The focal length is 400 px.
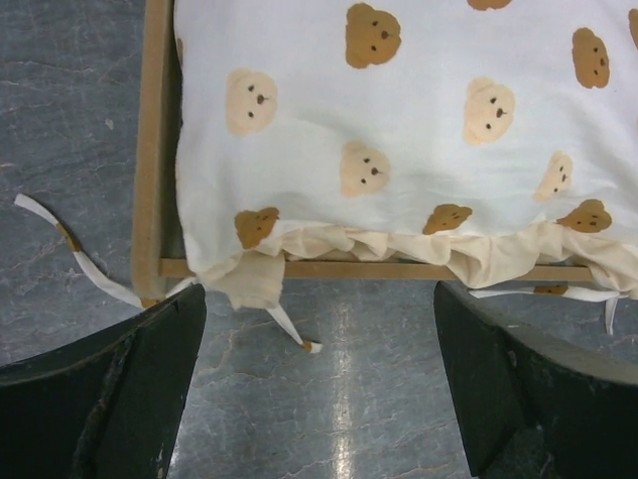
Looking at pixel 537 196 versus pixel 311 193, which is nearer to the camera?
pixel 311 193

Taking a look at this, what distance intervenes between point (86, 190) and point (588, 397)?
0.421m

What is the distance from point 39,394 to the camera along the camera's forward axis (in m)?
0.062

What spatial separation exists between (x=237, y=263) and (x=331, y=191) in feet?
0.280

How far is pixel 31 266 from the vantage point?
1.195ft

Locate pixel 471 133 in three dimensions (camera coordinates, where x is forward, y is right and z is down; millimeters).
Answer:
(233, 90, -63)

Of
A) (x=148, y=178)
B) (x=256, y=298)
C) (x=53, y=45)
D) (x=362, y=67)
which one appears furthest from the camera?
(x=53, y=45)

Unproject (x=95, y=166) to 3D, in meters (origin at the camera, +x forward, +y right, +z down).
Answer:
(0.384, -0.217, -0.070)

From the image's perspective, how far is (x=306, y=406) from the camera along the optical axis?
0.409m

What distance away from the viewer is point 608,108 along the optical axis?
0.249 meters

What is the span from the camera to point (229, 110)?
0.231 meters

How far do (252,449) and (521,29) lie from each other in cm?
41.9

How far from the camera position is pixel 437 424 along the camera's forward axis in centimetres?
44.0

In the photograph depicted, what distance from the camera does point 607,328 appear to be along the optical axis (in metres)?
0.504

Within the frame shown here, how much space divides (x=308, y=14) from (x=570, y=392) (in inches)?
9.09

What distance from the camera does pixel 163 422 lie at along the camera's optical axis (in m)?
0.109

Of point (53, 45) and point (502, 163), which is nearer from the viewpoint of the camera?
point (502, 163)

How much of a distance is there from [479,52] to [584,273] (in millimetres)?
237

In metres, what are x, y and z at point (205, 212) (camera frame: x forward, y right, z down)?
(0.237, -0.068, -0.016)

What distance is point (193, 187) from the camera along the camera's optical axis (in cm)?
23.7

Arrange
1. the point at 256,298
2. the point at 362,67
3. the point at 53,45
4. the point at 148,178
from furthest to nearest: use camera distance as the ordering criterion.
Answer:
the point at 53,45 > the point at 256,298 > the point at 148,178 > the point at 362,67

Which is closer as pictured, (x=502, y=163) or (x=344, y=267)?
(x=502, y=163)

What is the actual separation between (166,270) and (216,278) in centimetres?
3.5
